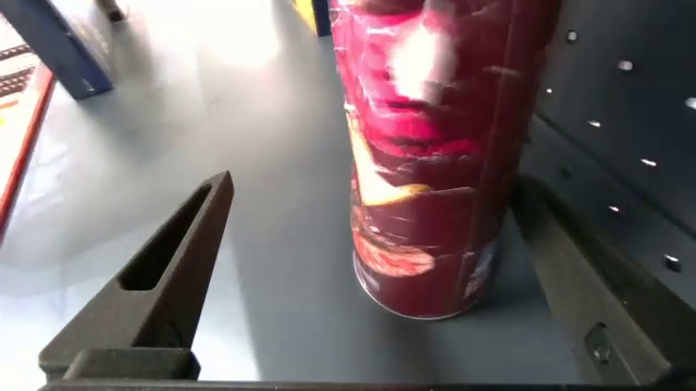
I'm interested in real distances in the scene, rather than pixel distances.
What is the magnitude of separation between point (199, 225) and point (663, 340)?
4.07 inches

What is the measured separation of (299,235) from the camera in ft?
0.713

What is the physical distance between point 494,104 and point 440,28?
23 mm

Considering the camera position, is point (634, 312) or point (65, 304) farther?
point (65, 304)

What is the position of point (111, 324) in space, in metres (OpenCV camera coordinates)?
(-0.045, 0.025, 0.068)

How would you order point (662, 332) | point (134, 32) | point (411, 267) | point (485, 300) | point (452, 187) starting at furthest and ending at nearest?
1. point (134, 32)
2. point (485, 300)
3. point (411, 267)
4. point (452, 187)
5. point (662, 332)

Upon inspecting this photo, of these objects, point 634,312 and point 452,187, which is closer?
point 634,312

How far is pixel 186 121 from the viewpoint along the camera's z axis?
30.1cm

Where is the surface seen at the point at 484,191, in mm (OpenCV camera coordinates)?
(40, -1, 103)

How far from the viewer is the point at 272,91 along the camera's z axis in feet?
1.047

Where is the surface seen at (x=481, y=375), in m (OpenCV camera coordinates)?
(0.062, 0.083, 0.161)

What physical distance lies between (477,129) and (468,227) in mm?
38

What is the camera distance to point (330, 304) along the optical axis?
0.188 metres

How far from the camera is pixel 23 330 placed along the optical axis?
0.631 feet

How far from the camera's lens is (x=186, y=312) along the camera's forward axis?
0.086 meters

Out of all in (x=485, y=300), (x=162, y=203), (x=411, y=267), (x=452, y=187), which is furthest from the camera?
(x=162, y=203)

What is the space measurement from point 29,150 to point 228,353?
26.0cm

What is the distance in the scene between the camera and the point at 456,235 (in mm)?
115

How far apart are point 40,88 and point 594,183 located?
1.511 feet

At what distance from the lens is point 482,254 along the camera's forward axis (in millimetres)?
130

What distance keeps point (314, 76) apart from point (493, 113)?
26.8 centimetres

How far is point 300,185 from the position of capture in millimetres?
244

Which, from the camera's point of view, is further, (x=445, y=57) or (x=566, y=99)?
(x=566, y=99)
